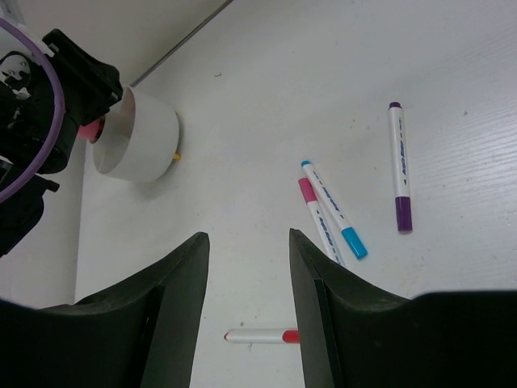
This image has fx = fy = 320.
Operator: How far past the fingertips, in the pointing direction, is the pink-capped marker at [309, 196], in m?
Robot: 0.145 m
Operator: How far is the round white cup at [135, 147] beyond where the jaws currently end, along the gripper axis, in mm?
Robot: 278 mm
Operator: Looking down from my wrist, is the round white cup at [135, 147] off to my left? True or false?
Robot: true
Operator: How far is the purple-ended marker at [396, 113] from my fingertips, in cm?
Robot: 22.9 cm
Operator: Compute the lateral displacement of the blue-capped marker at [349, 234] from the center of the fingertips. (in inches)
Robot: right 3.7 in
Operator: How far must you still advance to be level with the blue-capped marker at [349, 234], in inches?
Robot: 3.6 in
